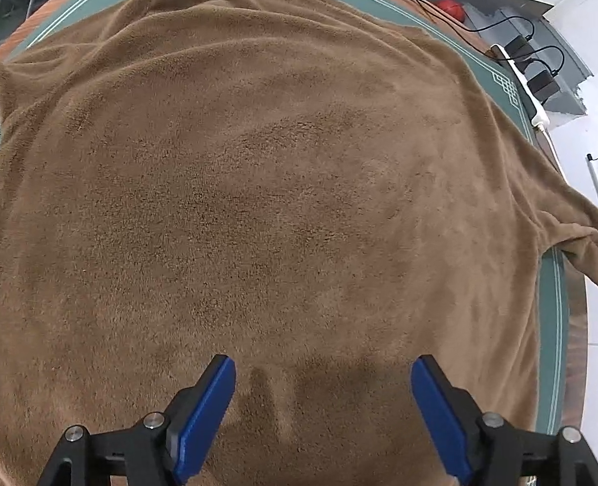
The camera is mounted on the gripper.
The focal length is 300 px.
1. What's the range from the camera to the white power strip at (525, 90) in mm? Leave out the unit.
436
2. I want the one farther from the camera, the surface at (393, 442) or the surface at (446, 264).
surface at (446, 264)
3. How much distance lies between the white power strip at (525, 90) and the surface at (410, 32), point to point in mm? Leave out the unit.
352
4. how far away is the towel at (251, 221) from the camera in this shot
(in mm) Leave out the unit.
187
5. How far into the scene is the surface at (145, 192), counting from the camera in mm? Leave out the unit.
171
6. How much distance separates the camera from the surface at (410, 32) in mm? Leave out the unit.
300
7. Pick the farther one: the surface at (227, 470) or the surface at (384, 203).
surface at (384, 203)
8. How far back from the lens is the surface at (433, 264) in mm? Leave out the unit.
224
